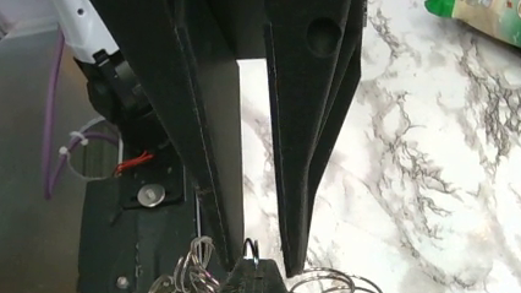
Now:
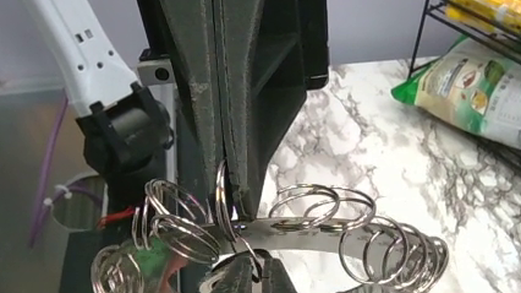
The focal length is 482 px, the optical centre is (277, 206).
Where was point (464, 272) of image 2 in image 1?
[503, 208]
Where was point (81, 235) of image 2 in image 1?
[98, 184]
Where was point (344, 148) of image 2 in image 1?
[372, 73]
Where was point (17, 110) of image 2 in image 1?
[29, 54]
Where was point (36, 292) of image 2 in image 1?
[58, 244]
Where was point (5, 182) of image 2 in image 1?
[21, 131]
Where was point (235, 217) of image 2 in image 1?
moved
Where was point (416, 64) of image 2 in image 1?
out of view
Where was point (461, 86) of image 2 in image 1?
out of view
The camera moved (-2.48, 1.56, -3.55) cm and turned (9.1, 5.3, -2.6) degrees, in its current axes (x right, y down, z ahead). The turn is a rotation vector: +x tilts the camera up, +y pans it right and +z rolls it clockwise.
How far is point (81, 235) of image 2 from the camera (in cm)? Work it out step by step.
Same point in image 1: (98, 184)
Lens distortion: small
Corrected for the turn = (98, 184) rotated by (-9.1, -5.3, 2.6) degrees = (44, 252)
Disparity in x = 44 - 81 = -37 px
Pixels from centre = 44 - 277 = -233 px
Depth = (focal length · move right - pixels from centre · move ahead) / disparity = (482 · (-2.48) - (-233) · (-3.55)) / (-37) = (-1195.36 - 827.15) / (-37) = -2022.51 / (-37) = 54.7 cm
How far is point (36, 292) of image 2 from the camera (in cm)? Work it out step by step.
Same point in image 1: (58, 244)
Lens distortion: small
Corrected for the turn = (58, 244) rotated by (-9.1, -5.3, 2.6) degrees = (-8, 315)
Disparity in x = -8 - 36 = -44 px
Pixels from centre = -8 - 277 = -285 px
Depth = (focal length · move right - pixels from centre · move ahead) / disparity = (482 · (-2.48) - (-285) · (-3.55)) / (-44) = (-1195.36 - 1011.75) / (-44) = -2207.11 / (-44) = 50.2 cm
